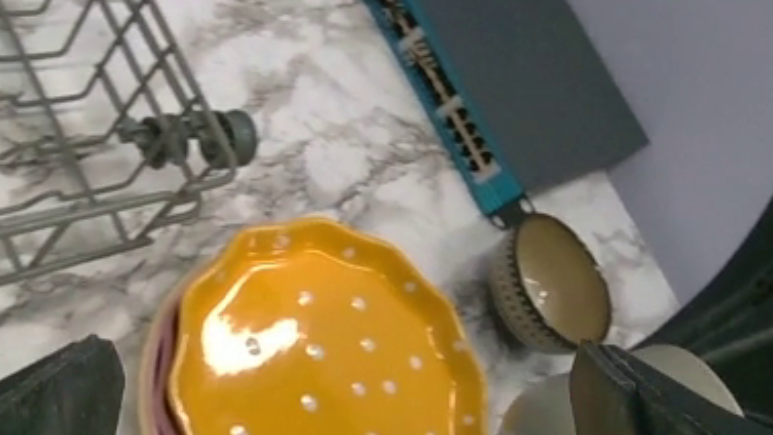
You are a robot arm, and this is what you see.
**Question:** Would you say the claw sits to the right of the orange dotted plate at (x=329, y=388)? True or false?
**Answer:** True.

**Question:** Would a 0.2 metres advance along the gripper axis leave the fingertips short of the level of the orange dotted plate at (x=329, y=388)? True or false?
**Answer:** False.

